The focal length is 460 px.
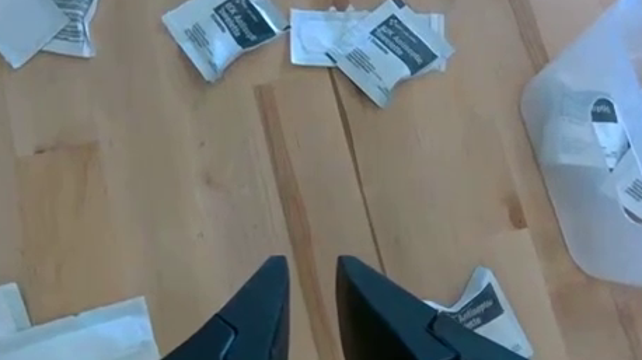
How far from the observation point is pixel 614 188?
21.9 cm

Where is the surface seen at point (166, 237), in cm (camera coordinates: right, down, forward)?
(-8.1, 3.0, 23.0)

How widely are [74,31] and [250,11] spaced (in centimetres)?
9.6

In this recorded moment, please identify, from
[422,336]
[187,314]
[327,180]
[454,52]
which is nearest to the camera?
[422,336]

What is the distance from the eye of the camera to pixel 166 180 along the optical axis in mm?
236

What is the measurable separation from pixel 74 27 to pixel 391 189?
19.4cm

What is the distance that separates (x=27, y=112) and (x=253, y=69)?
12.3 centimetres

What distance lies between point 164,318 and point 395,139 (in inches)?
6.15

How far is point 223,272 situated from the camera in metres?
0.231

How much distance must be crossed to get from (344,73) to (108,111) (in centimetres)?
13.1

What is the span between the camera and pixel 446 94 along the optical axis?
27.0 centimetres

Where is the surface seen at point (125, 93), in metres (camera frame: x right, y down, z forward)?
(-0.106, -0.047, 0.241)

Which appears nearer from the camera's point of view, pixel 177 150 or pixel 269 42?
pixel 177 150

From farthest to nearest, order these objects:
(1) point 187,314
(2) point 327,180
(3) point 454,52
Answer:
(3) point 454,52
(2) point 327,180
(1) point 187,314

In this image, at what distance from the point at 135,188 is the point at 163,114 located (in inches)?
1.69

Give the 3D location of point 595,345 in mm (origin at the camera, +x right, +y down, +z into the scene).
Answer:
(147, 90, 255)

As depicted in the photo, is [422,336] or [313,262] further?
[313,262]

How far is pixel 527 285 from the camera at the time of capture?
0.838 feet

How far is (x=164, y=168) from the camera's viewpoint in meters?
0.237

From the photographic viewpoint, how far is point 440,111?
268 mm

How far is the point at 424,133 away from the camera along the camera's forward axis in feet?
0.864

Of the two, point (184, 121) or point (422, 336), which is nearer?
point (422, 336)

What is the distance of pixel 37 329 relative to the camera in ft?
0.687
